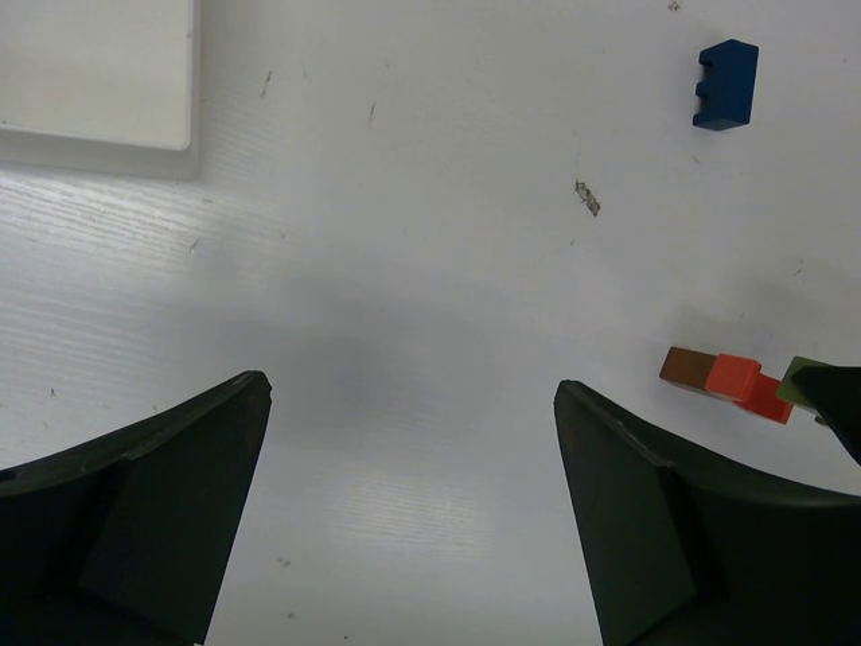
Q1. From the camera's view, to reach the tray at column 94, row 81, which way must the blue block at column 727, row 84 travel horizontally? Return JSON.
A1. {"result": "left"}

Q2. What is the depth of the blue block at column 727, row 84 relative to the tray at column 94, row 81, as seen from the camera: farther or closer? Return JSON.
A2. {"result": "farther"}

